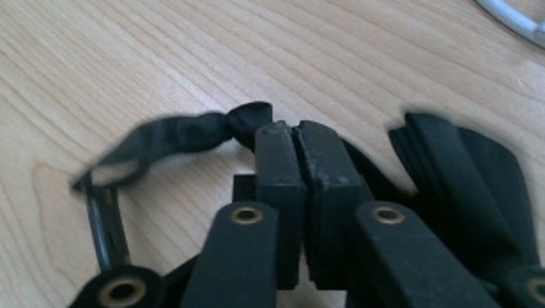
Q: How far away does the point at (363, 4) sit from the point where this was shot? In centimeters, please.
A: about 14.4 cm
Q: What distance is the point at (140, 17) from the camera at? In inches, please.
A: about 5.7 in
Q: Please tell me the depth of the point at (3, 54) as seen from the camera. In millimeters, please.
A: about 139 mm
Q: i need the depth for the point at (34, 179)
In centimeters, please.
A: about 11.5 cm
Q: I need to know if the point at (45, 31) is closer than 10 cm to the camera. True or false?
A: false
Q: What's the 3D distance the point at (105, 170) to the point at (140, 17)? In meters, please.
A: about 0.068 m
